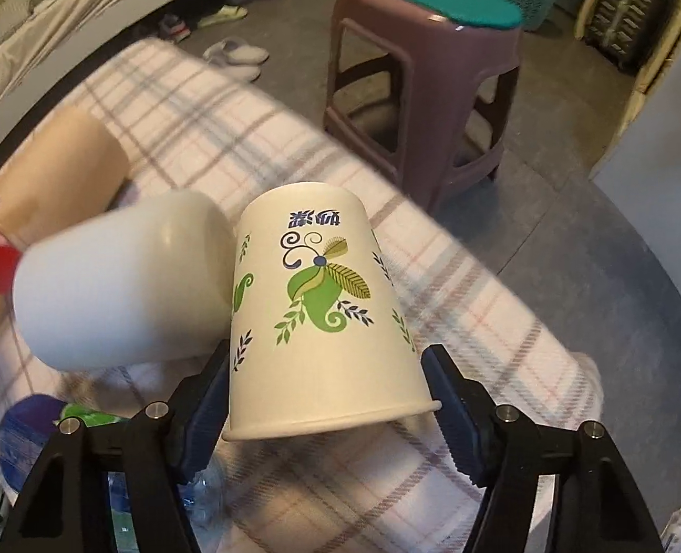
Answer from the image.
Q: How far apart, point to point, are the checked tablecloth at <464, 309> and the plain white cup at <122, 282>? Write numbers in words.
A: One hundred forty-nine millimetres
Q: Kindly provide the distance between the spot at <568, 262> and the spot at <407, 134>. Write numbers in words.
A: Five hundred fifty-three millimetres
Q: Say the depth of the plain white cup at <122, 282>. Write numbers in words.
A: Ninety-six millimetres
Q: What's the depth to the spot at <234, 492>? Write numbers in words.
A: One hundred twenty-eight millimetres
